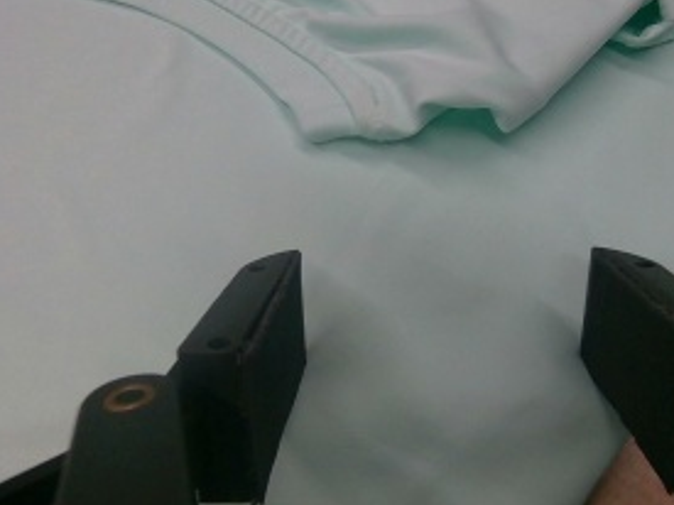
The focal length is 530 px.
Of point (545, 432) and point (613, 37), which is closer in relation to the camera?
point (545, 432)

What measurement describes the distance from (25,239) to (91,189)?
1.8cm

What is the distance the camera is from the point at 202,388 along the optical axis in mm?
65

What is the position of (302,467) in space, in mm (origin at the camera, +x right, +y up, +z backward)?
(-6, -40, -100)

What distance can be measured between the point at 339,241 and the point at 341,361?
2.7 cm

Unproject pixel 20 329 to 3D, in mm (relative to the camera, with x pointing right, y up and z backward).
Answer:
(-65, -16, -118)

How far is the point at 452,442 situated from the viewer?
0.323 feet

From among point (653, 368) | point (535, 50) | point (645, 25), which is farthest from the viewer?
point (645, 25)

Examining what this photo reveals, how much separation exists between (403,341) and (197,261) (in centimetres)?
4.9

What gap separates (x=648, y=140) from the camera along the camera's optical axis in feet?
0.406

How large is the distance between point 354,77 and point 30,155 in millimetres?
82

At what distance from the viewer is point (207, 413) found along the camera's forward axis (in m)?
0.066

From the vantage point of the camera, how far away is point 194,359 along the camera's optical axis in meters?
0.065

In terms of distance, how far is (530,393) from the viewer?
0.101 metres

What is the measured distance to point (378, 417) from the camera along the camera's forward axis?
102 millimetres

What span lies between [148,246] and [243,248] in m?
0.022

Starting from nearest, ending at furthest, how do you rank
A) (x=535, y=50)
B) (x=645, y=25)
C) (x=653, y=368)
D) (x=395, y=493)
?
(x=653, y=368), (x=395, y=493), (x=535, y=50), (x=645, y=25)

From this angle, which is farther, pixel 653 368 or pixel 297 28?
pixel 297 28

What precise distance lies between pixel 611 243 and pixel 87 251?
4.42 inches

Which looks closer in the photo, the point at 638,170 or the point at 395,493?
the point at 395,493

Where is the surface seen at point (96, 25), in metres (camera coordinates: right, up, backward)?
(-0.068, 0.065, -0.159)

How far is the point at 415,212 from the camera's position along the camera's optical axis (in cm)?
12.1

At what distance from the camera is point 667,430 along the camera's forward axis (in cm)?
6.5
